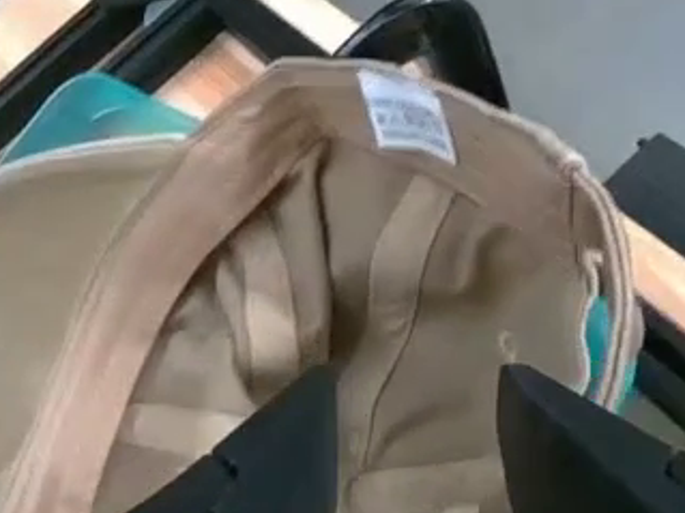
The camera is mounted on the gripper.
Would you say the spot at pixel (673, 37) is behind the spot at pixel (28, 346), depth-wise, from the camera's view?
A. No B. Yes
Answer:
B.
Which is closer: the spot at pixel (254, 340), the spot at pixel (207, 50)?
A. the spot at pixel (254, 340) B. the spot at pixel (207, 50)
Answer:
A.
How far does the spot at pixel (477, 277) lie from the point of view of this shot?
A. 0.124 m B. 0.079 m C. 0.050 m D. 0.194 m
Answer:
D.
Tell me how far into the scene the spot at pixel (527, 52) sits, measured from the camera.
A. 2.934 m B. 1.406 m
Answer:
B.
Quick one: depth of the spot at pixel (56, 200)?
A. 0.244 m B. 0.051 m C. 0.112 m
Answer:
A.
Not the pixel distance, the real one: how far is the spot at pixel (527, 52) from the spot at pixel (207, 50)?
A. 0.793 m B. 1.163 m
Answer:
B.
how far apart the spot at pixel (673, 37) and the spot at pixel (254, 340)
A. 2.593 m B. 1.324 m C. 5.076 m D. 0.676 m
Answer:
B.
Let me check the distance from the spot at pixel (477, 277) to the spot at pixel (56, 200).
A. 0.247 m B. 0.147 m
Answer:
B.
